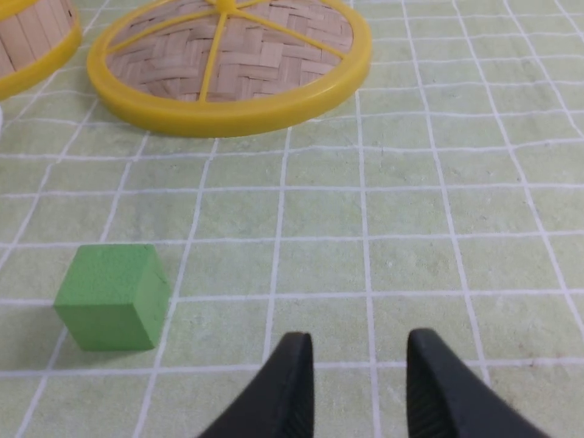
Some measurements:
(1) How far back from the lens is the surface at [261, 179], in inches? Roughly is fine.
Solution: 13 inches
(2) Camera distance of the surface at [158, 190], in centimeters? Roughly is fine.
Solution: 34 centimeters
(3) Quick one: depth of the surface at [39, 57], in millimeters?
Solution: 449 millimeters
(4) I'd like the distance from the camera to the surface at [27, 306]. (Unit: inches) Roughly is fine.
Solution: 11 inches
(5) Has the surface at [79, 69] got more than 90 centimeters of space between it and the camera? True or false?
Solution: False
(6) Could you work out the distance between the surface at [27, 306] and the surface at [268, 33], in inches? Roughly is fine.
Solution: 10 inches
